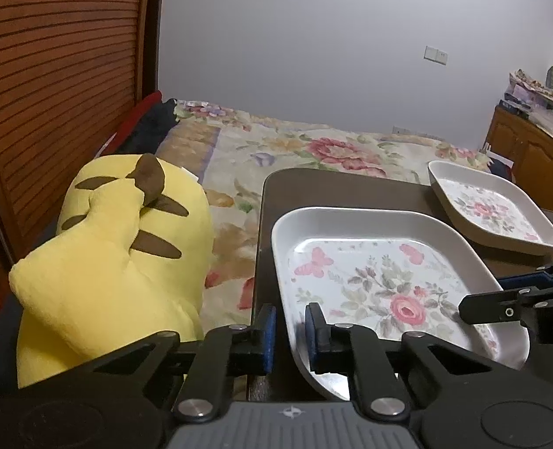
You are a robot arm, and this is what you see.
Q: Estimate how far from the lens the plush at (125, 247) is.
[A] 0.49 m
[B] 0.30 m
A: B
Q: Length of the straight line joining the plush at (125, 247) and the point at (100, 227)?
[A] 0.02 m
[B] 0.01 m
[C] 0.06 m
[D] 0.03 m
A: D
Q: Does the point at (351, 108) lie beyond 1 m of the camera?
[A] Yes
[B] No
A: A
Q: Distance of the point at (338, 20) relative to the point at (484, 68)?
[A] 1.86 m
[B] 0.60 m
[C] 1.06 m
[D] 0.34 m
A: C
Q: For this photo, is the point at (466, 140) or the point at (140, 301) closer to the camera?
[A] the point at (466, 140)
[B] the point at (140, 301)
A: B
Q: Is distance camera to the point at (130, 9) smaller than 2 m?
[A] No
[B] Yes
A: B
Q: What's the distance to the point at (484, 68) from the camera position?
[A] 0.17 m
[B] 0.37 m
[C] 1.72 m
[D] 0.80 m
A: C
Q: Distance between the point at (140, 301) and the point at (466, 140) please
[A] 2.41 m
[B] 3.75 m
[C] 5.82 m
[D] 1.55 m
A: A
